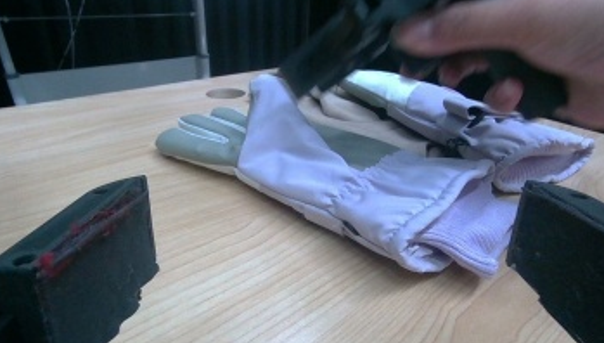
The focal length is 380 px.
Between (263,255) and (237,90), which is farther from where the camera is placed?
(237,90)

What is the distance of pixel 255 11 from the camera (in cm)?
189.0

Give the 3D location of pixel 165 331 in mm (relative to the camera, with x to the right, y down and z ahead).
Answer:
(-58, 68, 157)

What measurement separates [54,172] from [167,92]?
22.2 cm

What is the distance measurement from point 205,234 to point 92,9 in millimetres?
1715

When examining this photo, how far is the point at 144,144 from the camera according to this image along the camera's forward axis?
1.086 feet

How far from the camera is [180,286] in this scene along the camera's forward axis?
181mm

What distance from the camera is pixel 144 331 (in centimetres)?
15.6

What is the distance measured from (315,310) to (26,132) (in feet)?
1.087

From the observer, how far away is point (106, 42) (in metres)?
1.619

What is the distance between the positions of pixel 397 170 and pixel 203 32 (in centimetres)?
162.9

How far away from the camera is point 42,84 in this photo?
1407mm

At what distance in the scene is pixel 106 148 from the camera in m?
0.321

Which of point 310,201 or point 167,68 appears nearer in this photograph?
point 310,201

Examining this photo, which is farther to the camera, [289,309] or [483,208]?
[483,208]

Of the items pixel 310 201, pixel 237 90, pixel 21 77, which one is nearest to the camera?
pixel 310 201

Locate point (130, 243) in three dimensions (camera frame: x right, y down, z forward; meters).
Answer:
(-0.036, 0.015, 0.077)

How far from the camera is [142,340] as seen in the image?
0.501 ft

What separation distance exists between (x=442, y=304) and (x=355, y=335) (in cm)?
4.7

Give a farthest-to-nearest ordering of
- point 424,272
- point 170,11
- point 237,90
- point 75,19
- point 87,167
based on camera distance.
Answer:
point 170,11
point 75,19
point 237,90
point 87,167
point 424,272

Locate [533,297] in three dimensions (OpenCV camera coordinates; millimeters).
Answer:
(113, 61, 183)

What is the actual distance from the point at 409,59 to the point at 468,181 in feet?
0.252

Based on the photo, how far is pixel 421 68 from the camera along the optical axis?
227 millimetres
